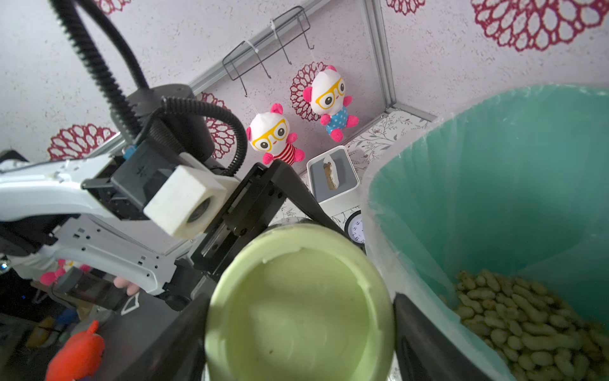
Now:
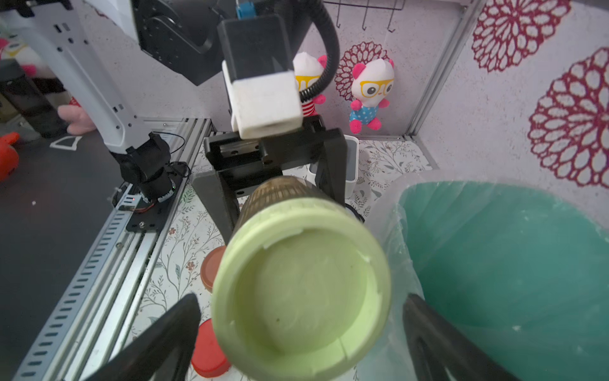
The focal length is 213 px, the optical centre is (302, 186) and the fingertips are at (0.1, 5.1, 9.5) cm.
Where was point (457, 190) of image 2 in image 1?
[423, 147]
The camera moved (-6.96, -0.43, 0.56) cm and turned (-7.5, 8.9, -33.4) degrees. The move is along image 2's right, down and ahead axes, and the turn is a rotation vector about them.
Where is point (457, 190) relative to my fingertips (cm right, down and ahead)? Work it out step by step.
Same point in image 1: (423, 147)
Lens distortion: small
Without the rotation = (423, 147) rotated by (7.5, -8.9, 33.4) degrees = (394, 183)
Parallax in x = 394 - 457 = -63 px
Pixels from centre = 394 - 302 = 92 px
Depth = (focal length · move right - pixels from centre · move ahead) / parallax = (213 · (-6.96) - 92 · 0.56) / (-63) = (-1482.48 - 51.52) / (-63) = -1534 / (-63) = 24.3 cm
Right of the camera = (x - centre x) · depth / focal length = (457 - 302) · 24.3 / 213 = 17.7 cm
Down from the camera = (y - centre y) · depth / focal length = (190 - 186) · 24.3 / 213 = 0.5 cm
Offset = (right, down, depth) - fingertips = (17.7, 0.5, 24.3) - (0.1, 5.1, 9.5) = (17.6, -4.6, 14.8) cm
Between the fingers? no
